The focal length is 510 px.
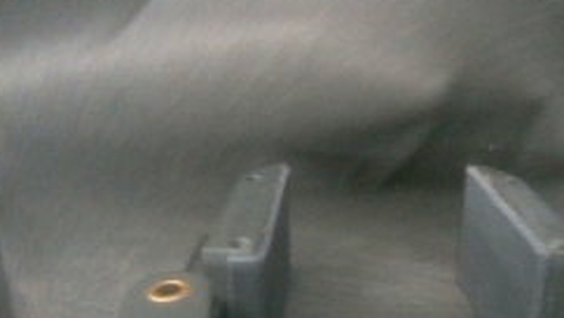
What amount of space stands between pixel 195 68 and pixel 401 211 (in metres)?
0.077

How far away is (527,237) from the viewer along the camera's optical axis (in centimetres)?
7.3

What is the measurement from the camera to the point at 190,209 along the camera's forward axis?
168mm

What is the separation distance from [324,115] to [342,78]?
0.039ft

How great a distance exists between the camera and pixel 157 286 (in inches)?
2.89

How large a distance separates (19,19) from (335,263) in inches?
5.62

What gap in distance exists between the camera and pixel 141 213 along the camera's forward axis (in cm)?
17.1

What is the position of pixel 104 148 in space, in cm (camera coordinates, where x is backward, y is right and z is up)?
(-17.1, -5.7, 0.3)

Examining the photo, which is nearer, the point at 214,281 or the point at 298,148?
the point at 214,281

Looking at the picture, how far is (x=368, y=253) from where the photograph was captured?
14.6 cm

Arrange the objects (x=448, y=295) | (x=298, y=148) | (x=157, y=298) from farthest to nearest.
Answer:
(x=298, y=148)
(x=448, y=295)
(x=157, y=298)

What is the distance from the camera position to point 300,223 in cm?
15.4

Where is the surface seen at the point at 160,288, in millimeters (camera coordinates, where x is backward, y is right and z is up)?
(-73, -17, -18)

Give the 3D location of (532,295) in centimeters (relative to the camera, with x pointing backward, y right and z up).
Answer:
(-7.1, 3.7, -2.0)

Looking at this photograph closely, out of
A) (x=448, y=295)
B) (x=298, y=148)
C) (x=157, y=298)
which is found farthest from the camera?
(x=298, y=148)

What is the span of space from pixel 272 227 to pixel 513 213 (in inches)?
1.53

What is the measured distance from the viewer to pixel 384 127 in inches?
5.62

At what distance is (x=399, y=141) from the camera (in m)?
0.146

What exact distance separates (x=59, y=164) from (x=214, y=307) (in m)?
0.124

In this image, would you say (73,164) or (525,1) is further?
(73,164)

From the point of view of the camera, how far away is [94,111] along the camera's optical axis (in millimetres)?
170

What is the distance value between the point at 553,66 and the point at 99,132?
0.142 metres

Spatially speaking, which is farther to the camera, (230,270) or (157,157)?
(157,157)
